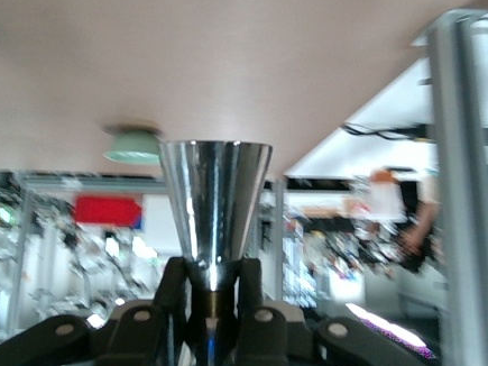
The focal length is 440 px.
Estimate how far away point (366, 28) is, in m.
0.48
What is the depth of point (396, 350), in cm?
10.2
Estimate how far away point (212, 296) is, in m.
0.14
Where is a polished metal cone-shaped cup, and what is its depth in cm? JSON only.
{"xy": [215, 177], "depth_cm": 13.6}
